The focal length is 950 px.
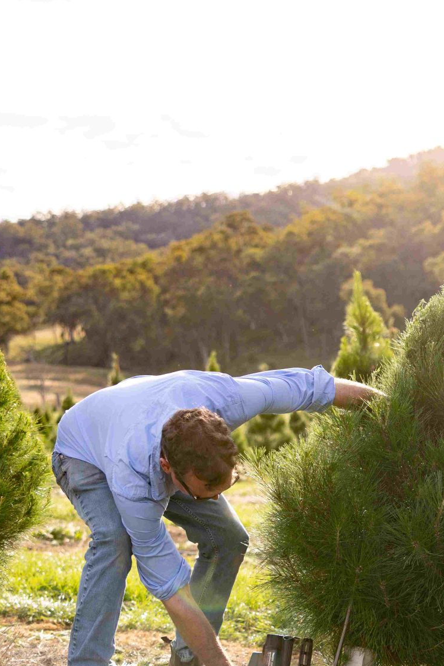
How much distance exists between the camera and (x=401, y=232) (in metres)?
70.1

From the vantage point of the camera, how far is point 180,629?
3866 millimetres

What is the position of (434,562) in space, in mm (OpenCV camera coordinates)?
(890, 960, 3904)

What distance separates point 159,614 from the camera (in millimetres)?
7117

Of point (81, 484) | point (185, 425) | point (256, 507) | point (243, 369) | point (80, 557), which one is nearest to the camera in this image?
point (185, 425)

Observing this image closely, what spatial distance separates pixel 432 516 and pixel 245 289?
63.0 metres

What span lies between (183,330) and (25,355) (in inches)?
486

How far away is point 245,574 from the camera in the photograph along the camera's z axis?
28.8 ft

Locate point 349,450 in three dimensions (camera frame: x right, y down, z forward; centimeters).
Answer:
(58, 53, 425)

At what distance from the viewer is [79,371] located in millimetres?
63906

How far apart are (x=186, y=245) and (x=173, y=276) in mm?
2594

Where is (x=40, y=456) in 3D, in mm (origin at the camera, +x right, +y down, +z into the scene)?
(-1022, 702, 5449)

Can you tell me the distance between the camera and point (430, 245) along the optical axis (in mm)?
66888

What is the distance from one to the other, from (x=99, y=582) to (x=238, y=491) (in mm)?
16389

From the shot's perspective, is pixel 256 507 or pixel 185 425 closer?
pixel 185 425

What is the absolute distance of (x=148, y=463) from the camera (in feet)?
12.9

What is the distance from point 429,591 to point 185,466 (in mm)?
1171

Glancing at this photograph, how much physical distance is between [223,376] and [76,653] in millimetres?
1405

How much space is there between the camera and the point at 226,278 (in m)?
68.1

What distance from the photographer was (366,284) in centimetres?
5899

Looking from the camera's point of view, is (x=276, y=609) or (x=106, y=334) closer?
(x=276, y=609)

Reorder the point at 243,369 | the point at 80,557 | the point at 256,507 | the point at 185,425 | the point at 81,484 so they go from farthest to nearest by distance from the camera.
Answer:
the point at 243,369 → the point at 256,507 → the point at 80,557 → the point at 81,484 → the point at 185,425

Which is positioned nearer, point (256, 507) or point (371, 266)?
point (256, 507)
